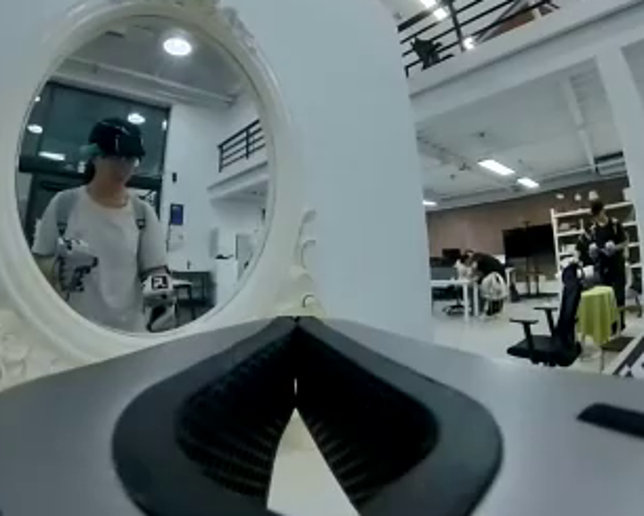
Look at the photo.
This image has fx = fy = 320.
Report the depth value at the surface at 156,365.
approximately 7.9 centimeters
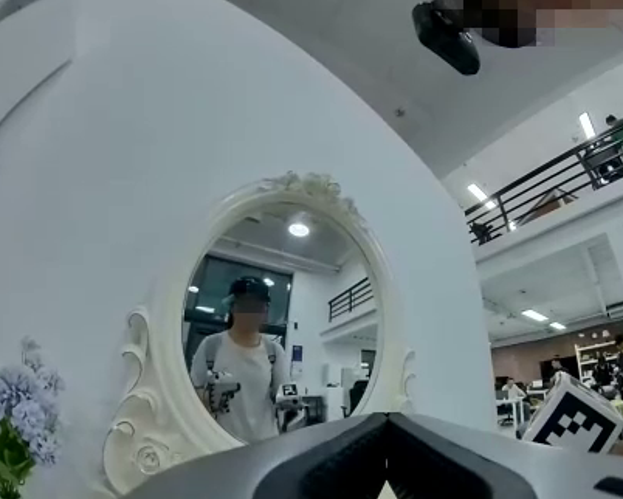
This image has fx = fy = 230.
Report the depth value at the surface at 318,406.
approximately 42.5 centimeters
